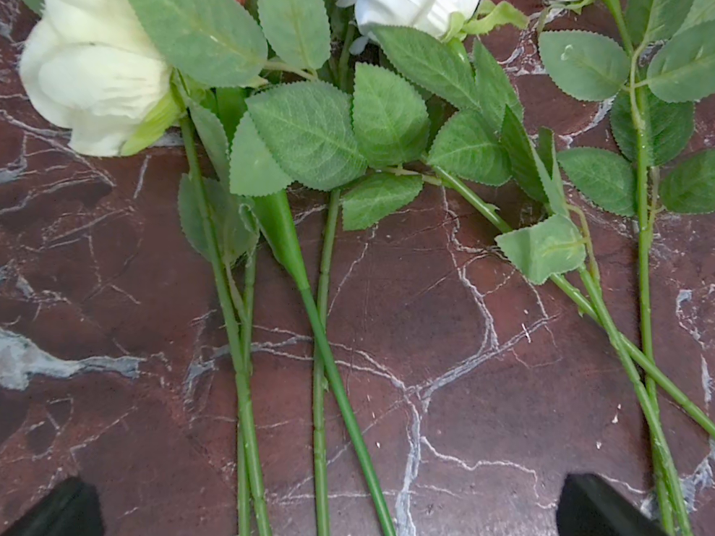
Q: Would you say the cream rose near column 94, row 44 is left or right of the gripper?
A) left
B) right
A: A
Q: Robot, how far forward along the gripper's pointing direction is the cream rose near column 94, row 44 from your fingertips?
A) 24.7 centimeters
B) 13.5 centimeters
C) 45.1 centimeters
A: B
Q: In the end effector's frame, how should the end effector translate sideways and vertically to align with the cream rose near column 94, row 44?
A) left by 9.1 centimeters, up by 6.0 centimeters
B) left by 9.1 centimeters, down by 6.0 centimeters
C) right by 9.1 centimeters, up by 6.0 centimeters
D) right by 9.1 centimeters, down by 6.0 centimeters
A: A
